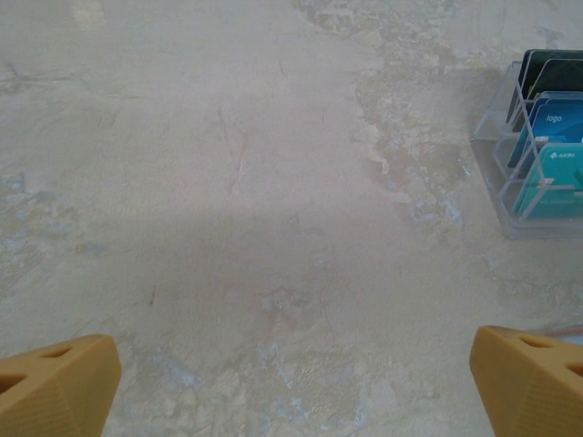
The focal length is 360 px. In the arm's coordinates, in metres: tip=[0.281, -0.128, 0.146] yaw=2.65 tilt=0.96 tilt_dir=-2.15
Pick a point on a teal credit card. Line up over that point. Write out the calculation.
Teal credit card: pixel (561, 158)
Where the gripper would land: (262, 379)
Error right in the picture ≈ 0.202 m
Error up in the picture ≈ 0.140 m
Picture right, in the arm's axes = (cos(yaw), sin(yaw)) = (cos(2.65), sin(2.65)) = (-0.882, 0.472)
Picture up, in the arm's axes = (-sin(yaw), cos(yaw)) = (-0.472, -0.882)
Move = error right × picture right + error up × picture up = 0.202 × (-0.882, 0.472) + 0.140 × (-0.472, -0.882) = (-0.244, -0.028) m
New position = tip + move = (0.281, -0.128) + (-0.244, -0.028) = (0.037, -0.156) m
Distance to move = √((-0.244)² + (-0.028)²) = 0.246 m
Lined up to begin with (within 0.02 m)? 0.246 ≥ 0.02, so no
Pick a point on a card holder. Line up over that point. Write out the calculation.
Card holder: pixel (551, 213)
Where the gripper would land: (262, 379)
Error right in the picture ≈ 0.213 m
Error up in the picture ≈ 0.115 m
Picture right, in the arm's axes = (cos(yaw), sin(yaw)) = (cos(2.65), sin(2.65)) = (-0.882, 0.472)
Picture up, in the arm's axes = (-sin(yaw), cos(yaw)) = (-0.472, -0.882)
Move = error right × picture right + error up × picture up = 0.213 × (-0.882, 0.472) + 0.115 × (-0.472, -0.882) = (-0.242, -0.001) m
New position = tip + move = (0.281, -0.128) + (-0.242, -0.001) = (0.039, -0.129) m
Distance to move = √((-0.242)² + (-0.001)²) = 0.242 m
Lined up to begin with (within 0.02 m)? 0.242 ≥ 0.02, so no
